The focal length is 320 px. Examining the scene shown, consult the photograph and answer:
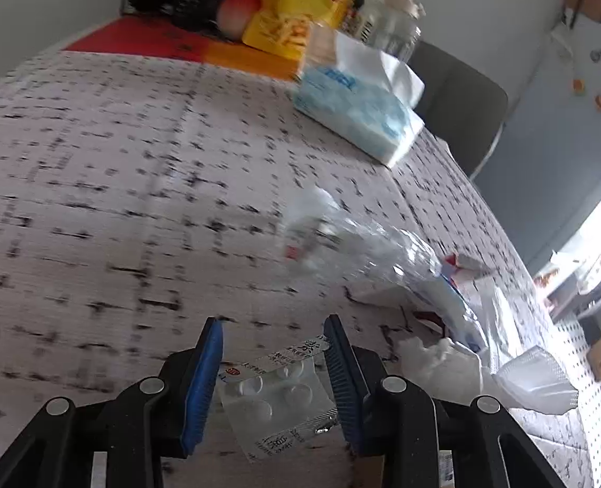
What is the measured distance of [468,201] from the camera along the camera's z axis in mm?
391

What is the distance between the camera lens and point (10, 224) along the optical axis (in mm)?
136

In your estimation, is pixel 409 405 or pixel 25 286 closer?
pixel 409 405

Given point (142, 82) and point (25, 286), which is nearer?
point (25, 286)

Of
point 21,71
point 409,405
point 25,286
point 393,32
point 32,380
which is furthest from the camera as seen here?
point 393,32

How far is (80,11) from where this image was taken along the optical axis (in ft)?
1.80

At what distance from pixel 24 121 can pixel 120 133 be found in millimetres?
104

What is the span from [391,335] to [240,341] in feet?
0.31

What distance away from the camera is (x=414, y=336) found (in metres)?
0.20

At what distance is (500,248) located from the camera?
13.28 inches

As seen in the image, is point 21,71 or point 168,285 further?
point 21,71

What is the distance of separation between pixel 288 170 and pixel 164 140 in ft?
0.35

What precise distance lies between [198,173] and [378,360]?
18.6 centimetres

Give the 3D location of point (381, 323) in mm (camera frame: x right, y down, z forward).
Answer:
(51, 49, 194)

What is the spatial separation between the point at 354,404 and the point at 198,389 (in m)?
0.04

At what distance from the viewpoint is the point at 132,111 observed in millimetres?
254

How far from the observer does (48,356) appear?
10.6 cm

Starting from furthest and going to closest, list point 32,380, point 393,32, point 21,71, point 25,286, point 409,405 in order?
1. point 393,32
2. point 21,71
3. point 25,286
4. point 32,380
5. point 409,405

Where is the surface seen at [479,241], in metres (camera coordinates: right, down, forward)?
(0.201, -0.003, 0.325)

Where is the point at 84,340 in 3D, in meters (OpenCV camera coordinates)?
(-0.098, 0.045, 0.120)

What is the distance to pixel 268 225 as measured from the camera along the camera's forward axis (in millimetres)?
215

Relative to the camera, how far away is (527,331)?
253 millimetres

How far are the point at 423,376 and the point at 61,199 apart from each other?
230mm
